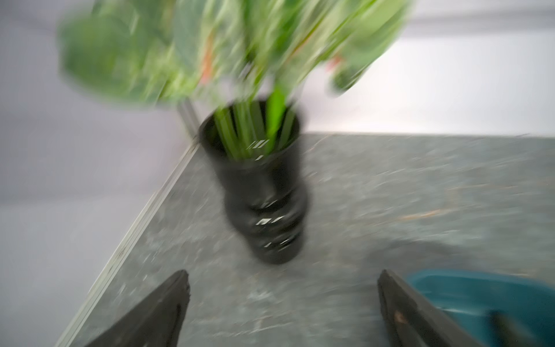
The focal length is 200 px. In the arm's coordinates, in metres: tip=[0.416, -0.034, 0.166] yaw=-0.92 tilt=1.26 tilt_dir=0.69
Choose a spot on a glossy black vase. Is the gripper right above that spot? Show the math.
Glossy black vase: at (264, 204)
Going straight down, the gripper lands at: (295, 334)
Error right in the image: about -0.020 m
Error up in the image: about 0.079 m
Image right, in the arm's axes = (cos(yaw), sin(yaw)) = (cos(-0.92), sin(-0.92)) = (0.606, -0.796)
Image up, in the arm's axes = (-sin(yaw), cos(yaw)) = (0.796, 0.606)
Move = error right * image right + error up * image up = -0.020 * (0.606, -0.796) + 0.079 * (0.796, 0.606) = (0.051, 0.064) m
Target = tip + move = (0.416, -0.034) + (0.051, 0.064) = (0.467, 0.030) m
Length of the move = sqrt(0.051^2 + 0.064^2) = 0.082 m
Lined up (within 0.02 m)? 0.082 >= 0.02, so no
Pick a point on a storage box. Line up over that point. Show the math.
Storage box: at (480, 294)
Going straight down, the gripper lands at: (295, 334)
Error right in the image: about 0.184 m
Error up in the image: about 0.023 m
Image right, in the arm's axes = (cos(yaw), sin(yaw)) = (cos(-0.92), sin(-0.92)) = (0.606, -0.796)
Image up, in the arm's axes = (-sin(yaw), cos(yaw)) = (0.796, 0.606)
Move = error right * image right + error up * image up = 0.184 * (0.606, -0.796) + 0.023 * (0.796, 0.606) = (0.130, -0.133) m
Target = tip + move = (0.416, -0.034) + (0.130, -0.133) = (0.546, -0.167) m
Length of the move = sqrt(0.130^2 + (-0.133)^2) = 0.186 m
Lined up already (within 0.02 m)? 0.186 >= 0.02, so no
